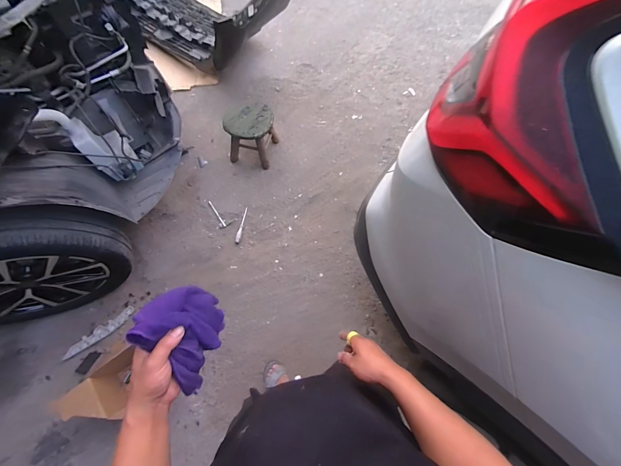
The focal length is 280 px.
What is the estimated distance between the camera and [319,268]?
4.992 feet

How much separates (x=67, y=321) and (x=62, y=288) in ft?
0.718

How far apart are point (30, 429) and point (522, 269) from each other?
1941mm

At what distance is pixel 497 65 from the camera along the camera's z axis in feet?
1.225

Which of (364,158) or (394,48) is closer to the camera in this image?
(364,158)

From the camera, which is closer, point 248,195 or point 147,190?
point 147,190

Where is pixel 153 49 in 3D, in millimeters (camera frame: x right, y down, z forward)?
(-1253, -1464, 2244)

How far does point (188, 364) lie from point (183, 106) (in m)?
2.068

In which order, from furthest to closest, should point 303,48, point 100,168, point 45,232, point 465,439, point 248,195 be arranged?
point 303,48 → point 248,195 → point 100,168 → point 45,232 → point 465,439

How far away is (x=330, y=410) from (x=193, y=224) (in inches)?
59.14

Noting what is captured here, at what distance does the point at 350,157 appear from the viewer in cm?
185.4

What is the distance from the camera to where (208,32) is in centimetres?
222.0

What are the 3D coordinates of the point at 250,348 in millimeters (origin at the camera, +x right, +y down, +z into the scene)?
(-294, 559, 1363)

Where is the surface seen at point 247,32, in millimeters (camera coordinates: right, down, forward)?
(-380, -1220, 1705)

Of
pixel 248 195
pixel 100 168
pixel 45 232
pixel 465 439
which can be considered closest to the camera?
pixel 465 439

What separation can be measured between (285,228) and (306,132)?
2.432ft

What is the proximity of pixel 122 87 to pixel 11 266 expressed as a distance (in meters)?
0.814

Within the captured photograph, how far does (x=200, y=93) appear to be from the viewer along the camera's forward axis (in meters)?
2.060

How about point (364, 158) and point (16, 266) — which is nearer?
point (16, 266)

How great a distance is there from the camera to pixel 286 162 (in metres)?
1.797

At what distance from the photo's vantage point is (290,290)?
4.891 feet

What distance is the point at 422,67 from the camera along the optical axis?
221.0 centimetres

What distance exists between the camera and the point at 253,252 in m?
1.561
